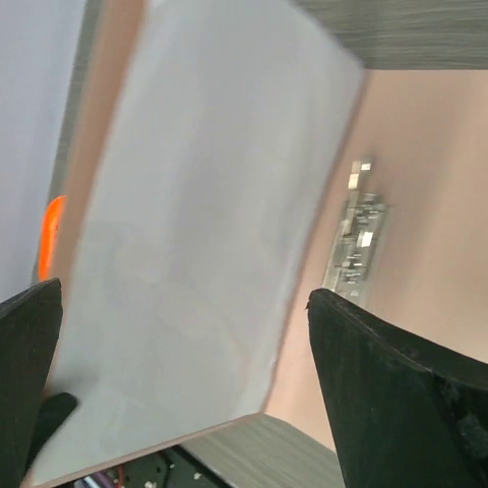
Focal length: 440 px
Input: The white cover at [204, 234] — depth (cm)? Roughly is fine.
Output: About 27cm.
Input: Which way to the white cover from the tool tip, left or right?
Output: Right.
